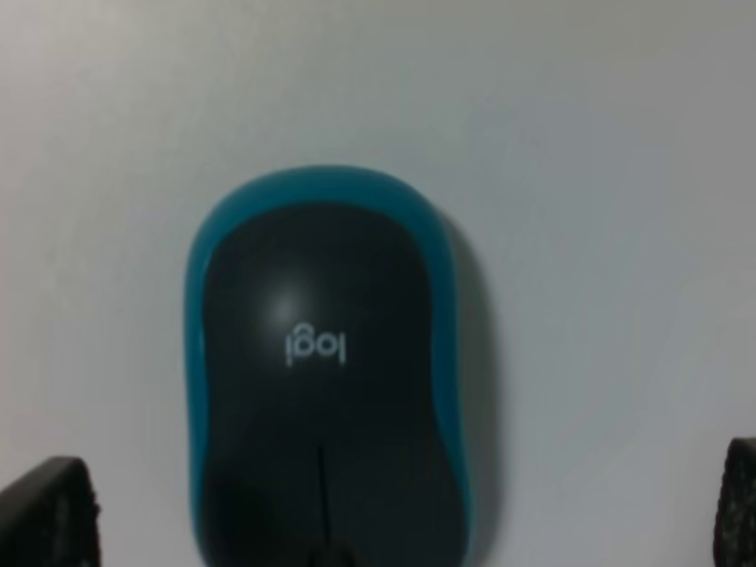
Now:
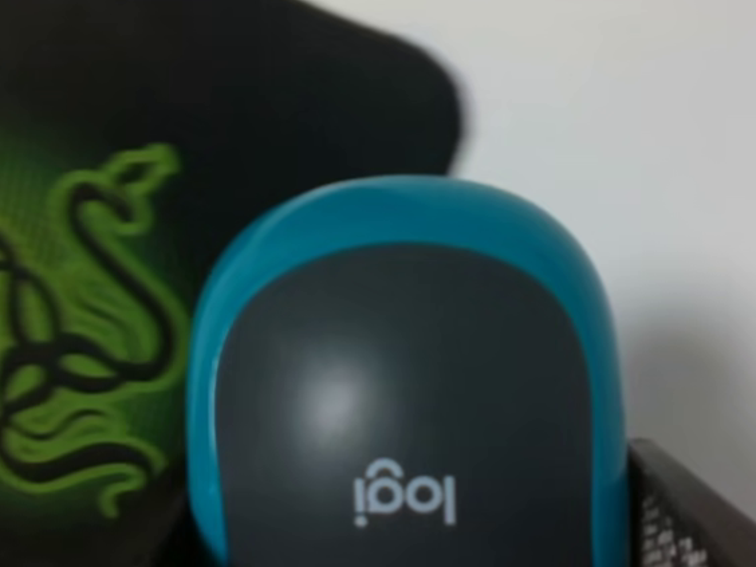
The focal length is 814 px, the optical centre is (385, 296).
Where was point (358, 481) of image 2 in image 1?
moved
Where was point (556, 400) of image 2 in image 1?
moved
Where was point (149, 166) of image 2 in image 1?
out of view
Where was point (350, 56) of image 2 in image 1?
out of view
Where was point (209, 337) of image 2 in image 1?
moved
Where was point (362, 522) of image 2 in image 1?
moved
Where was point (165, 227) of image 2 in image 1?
out of view
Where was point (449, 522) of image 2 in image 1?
moved
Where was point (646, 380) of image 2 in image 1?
out of view
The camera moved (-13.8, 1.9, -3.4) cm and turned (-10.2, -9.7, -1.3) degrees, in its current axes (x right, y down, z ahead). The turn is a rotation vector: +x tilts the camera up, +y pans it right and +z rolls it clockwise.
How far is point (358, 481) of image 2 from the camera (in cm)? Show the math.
Match in image 1: it moved, so can't triangulate
Depth by eye ≈ 9.4 cm
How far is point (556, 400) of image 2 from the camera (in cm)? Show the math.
Match in image 1: it moved, so can't triangulate
Depth by eye ≈ 9.9 cm
